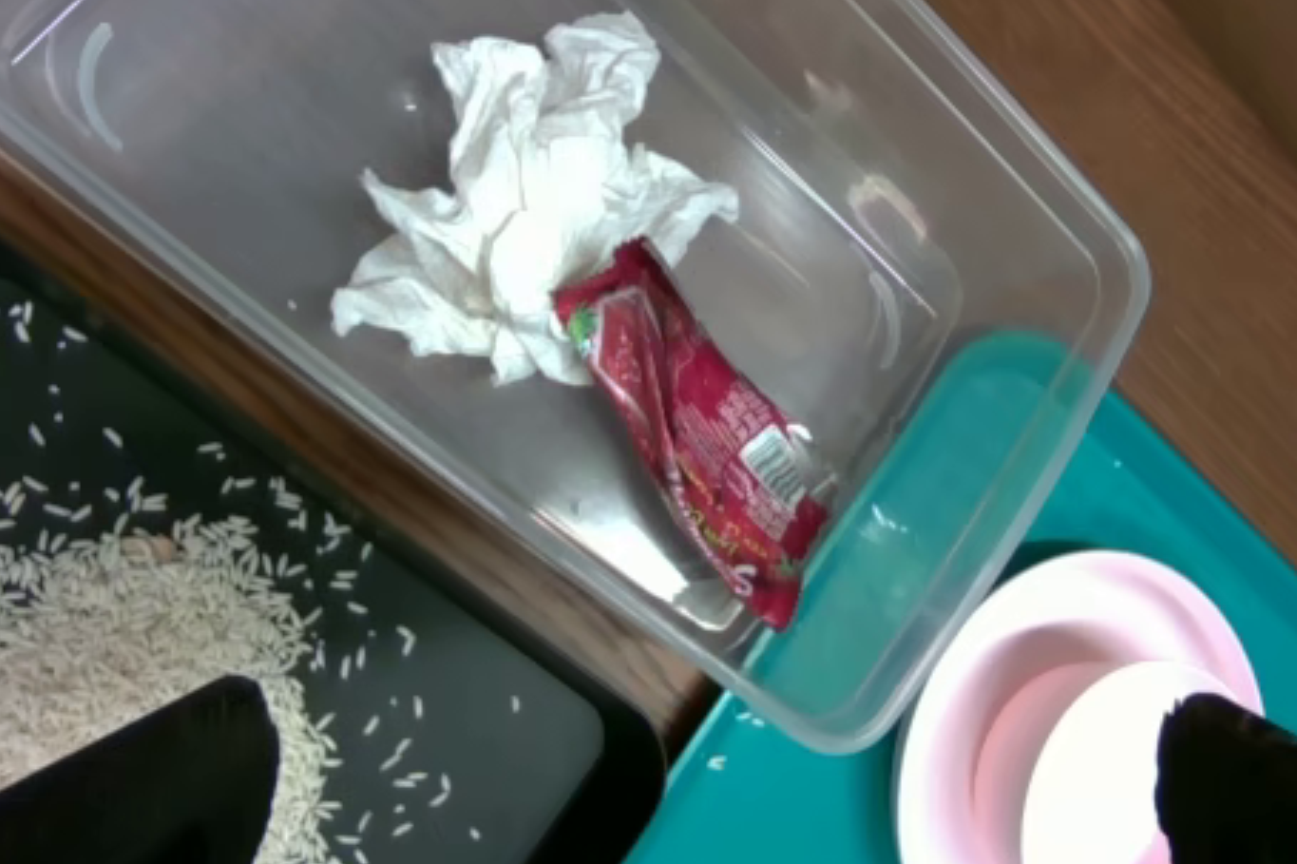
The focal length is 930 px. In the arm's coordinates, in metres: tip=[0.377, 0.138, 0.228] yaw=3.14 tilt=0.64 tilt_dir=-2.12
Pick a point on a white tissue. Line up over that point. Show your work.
White tissue: at (557, 195)
Spot straight below the gripper: (467, 553)
Offset right in the image: about 0.017 m
Offset up in the image: about 0.110 m
Image right, in the arm's axes = (cos(yaw), sin(yaw)) = (cos(3.14), sin(3.14)) = (-1.000, 0.002)
Image up, in the arm's axes = (-sin(yaw), cos(yaw)) = (-0.002, -1.000)
Move = offset right * image right + offset up * image up = 0.017 * (-1.000, 0.002) + 0.110 * (-0.002, -1.000) = (-0.017, -0.110) m
New position = tip + move = (0.377, 0.138) + (-0.017, -0.110) = (0.360, 0.028) m
Distance to move = sqrt((-0.017)^2 + (-0.110)^2) = 0.111 m
Lined up before moving (within 0.02 m)? 0.111 >= 0.02, so no
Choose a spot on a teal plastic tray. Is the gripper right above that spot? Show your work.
Teal plastic tray: at (771, 831)
Spot straight below the gripper: (467, 553)
Offset right in the image: about 0.111 m
Offset up in the image: about -0.104 m
Image right, in the arm's axes = (cos(yaw), sin(yaw)) = (cos(3.14), sin(3.14)) = (-1.000, 0.002)
Image up, in the arm's axes = (-sin(yaw), cos(yaw)) = (-0.002, -1.000)
Move = offset right * image right + offset up * image up = 0.111 * (-1.000, 0.002) + (-0.104) * (-0.002, -1.000) = (-0.111, 0.104) m
New position = tip + move = (0.377, 0.138) + (-0.111, 0.104) = (0.266, 0.242) m
Distance to move = sqrt((-0.111)^2 + 0.104^2) = 0.152 m
Lined up (within 0.02 m)? 0.152 >= 0.02, so no
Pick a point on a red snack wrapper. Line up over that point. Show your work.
Red snack wrapper: at (708, 429)
Spot straight below the gripper: (467, 553)
Offset right in the image: about 0.073 m
Offset up in the image: about 0.043 m
Image right, in the arm's axes = (cos(yaw), sin(yaw)) = (cos(3.14), sin(3.14)) = (-1.000, 0.002)
Image up, in the arm's axes = (-sin(yaw), cos(yaw)) = (-0.002, -1.000)
Move = offset right * image right + offset up * image up = 0.073 * (-1.000, 0.002) + 0.043 * (-0.002, -1.000) = (-0.073, -0.043) m
New position = tip + move = (0.377, 0.138) + (-0.073, -0.043) = (0.304, 0.095) m
Distance to move = sqrt((-0.073)^2 + (-0.043)^2) = 0.085 m
Lined up before moving (within 0.02 m)? 0.085 >= 0.02, so no
